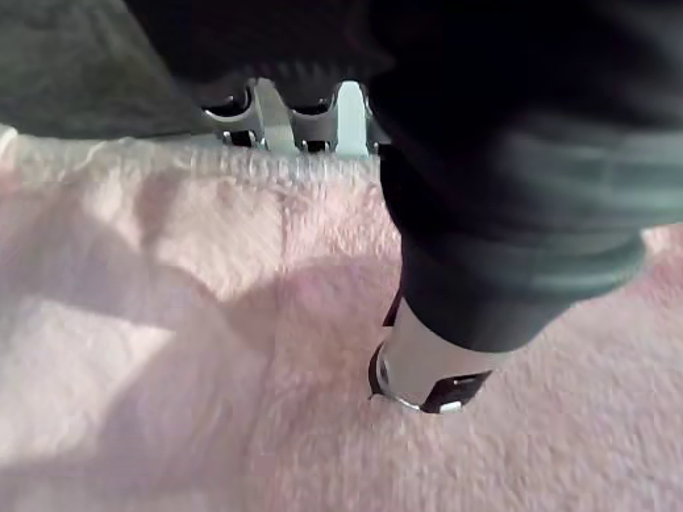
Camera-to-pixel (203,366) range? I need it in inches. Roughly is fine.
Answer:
Around 6 inches.
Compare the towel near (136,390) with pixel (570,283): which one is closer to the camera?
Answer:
The closer one is pixel (570,283).
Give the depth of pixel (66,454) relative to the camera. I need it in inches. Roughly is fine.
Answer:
Close to 5 inches.
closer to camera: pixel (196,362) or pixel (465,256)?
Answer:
Pixel (465,256), by the look of it.
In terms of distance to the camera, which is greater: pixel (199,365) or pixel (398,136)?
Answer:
Pixel (199,365), I'd say.
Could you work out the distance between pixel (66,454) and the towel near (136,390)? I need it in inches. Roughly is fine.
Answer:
Around 1 inch.
